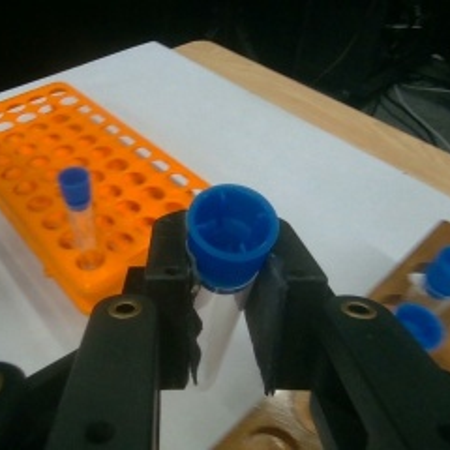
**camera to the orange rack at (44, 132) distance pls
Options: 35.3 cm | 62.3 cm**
35.3 cm

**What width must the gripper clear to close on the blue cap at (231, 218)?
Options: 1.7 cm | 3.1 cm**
1.7 cm

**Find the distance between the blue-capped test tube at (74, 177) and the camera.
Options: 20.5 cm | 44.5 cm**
20.5 cm

